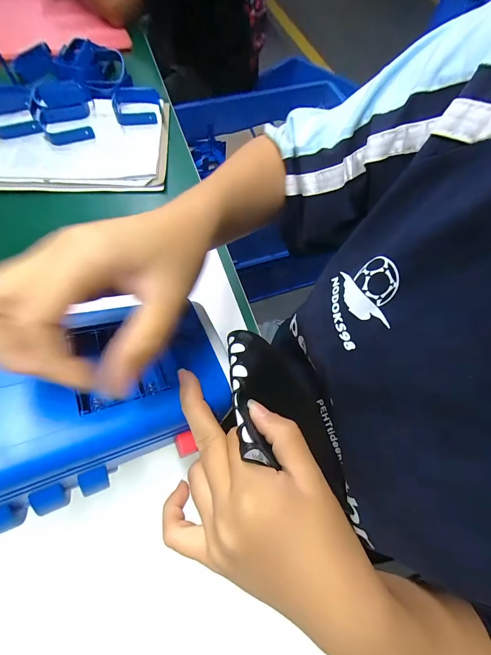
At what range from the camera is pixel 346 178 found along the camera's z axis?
0.234 metres

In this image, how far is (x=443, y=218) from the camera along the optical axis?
0.170 metres

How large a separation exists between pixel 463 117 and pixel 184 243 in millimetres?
169

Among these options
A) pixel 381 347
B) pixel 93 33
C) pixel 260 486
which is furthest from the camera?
pixel 93 33

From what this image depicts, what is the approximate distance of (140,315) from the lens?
129 millimetres

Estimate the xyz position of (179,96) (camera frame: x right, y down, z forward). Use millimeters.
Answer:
(-232, -815, 987)

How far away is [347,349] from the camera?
0.216 meters

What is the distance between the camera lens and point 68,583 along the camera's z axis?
0.969ft

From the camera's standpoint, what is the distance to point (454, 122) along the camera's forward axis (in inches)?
6.22

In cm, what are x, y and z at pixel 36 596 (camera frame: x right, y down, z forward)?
(-21.5, 27.7, 28.8)

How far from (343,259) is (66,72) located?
2.088 feet

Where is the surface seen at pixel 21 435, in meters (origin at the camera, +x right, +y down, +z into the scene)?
(-0.111, 0.054, 0.138)

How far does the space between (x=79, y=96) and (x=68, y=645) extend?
747mm

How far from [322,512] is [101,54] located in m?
0.813

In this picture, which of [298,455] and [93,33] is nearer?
[298,455]

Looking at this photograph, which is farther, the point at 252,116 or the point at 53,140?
the point at 252,116

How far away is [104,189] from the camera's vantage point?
43.1 centimetres

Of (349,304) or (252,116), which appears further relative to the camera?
(252,116)

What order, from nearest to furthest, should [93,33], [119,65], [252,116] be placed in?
[119,65]
[93,33]
[252,116]

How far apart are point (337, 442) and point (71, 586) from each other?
1.038ft

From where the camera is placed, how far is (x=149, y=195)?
0.443 metres

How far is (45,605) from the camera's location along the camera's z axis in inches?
11.08

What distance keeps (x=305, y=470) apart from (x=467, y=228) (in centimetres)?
16.6
